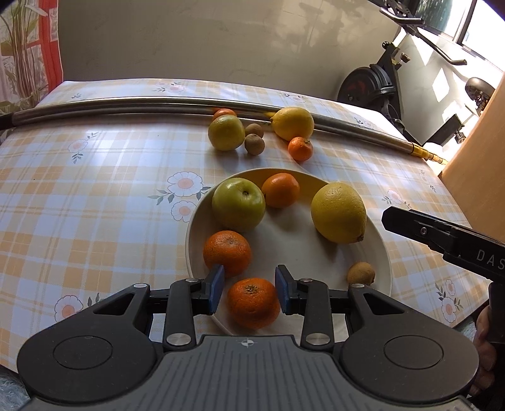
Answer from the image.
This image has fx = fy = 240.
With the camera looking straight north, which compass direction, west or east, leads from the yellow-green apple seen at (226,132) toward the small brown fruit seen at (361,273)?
east
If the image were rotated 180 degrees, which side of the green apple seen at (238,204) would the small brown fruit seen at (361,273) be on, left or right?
left
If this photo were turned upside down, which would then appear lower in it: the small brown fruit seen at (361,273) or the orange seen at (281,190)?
the orange
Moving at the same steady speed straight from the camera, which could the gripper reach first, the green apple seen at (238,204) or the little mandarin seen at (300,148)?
the green apple
